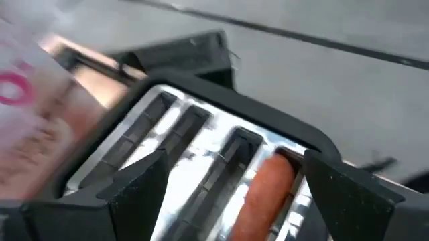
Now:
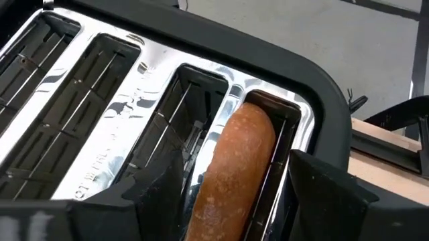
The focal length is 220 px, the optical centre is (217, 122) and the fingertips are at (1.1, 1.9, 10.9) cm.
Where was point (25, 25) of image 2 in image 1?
[152, 98]
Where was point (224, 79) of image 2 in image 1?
[261, 136]
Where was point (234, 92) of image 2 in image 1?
[267, 145]
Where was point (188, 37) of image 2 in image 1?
[241, 109]
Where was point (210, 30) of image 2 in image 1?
[254, 106]
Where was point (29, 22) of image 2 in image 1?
[155, 96]
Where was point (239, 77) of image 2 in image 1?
[271, 136]
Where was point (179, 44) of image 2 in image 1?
[235, 113]
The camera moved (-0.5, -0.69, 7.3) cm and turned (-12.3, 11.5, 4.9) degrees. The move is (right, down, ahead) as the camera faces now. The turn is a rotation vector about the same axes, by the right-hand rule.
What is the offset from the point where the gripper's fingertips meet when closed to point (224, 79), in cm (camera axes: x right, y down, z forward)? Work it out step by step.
Match in image 1: (261, 136)
Lens distortion: small
Corrected for the turn = (261, 136) rotated by (12.3, -11.5, -4.9) degrees = (215, 87)
Disparity in x = 215 - 224 = -9 px, too small to triangulate
Estimated depth ≈ 11.8 cm
Right of the camera = (x - centre x) · depth / focal length = (224 - 217) · 11.8 / 220 = 0.4 cm
Down from the camera = (y - centre y) · depth / focal length = (79 - 122) · 11.8 / 220 = -2.3 cm
Offset = (right, down, depth) - fingertips = (0.4, -2.3, 11.8) - (1.1, 1.9, 10.9) = (-0.7, -4.2, 0.9) cm
Between the fingers? no
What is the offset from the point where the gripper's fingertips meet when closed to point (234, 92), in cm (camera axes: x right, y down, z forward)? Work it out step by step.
Match in image 1: (267, 145)
Lens distortion: small
Corrected for the turn = (267, 145) rotated by (12.3, -11.5, -4.9) degrees = (222, 95)
Disparity in x = 222 - 234 = -12 px
Pixels from centre = 222 - 217 = 5 px
Depth = (focal length · move right - pixels from centre · move ahead) / disparity = (220 · (-0.5) - 5 · 7.3) / (-12) = (-110 - 36.5) / (-12) = -146.5 / (-12) = 12.2 cm
Right of the camera = (x - centre x) · depth / focal length = (234 - 217) · 12.2 / 220 = 0.9 cm
Down from the camera = (y - centre y) · depth / focal length = (92 - 122) · 12.2 / 220 = -1.7 cm
Offset = (right, down, depth) - fingertips = (0.9, -1.7, 12.2) - (1.1, 1.9, 10.9) = (-0.2, -3.6, 1.3) cm
Between the fingers? no
